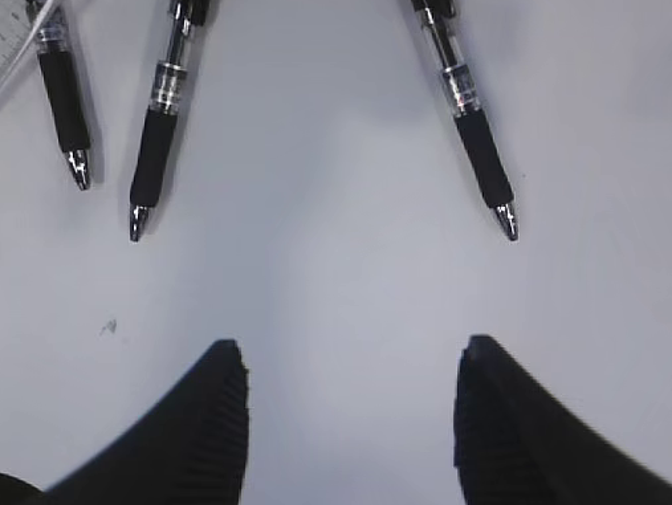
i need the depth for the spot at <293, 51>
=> The camera depth at the spot at <293, 51> is 25.3 centimetres.
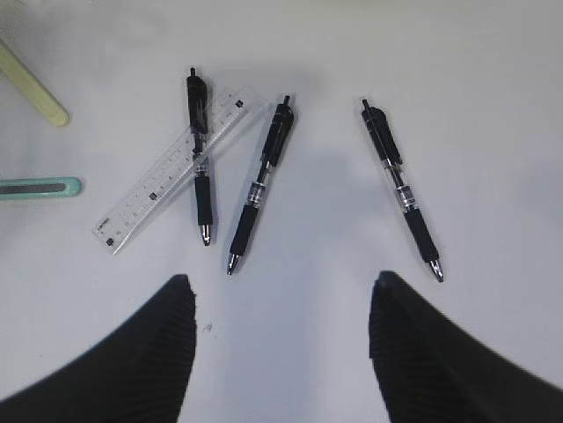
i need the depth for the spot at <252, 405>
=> The camera depth at the spot at <252, 405> is 31.3 centimetres.
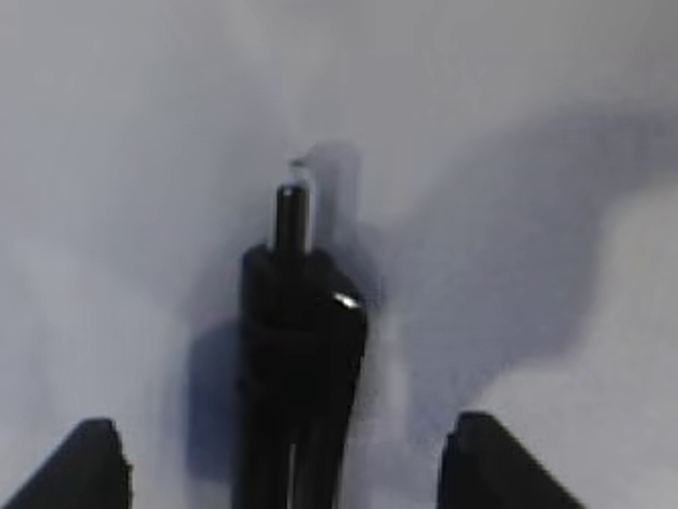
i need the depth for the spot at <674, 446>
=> The camera depth at the spot at <674, 446> is 14.0 centimetres.
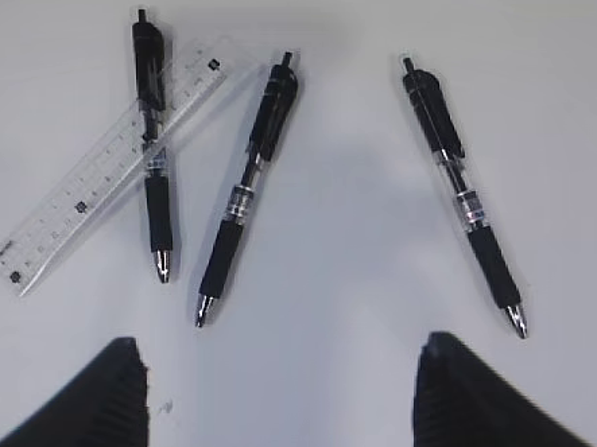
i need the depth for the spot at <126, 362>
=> The camera depth at the spot at <126, 362> is 10.3 centimetres.
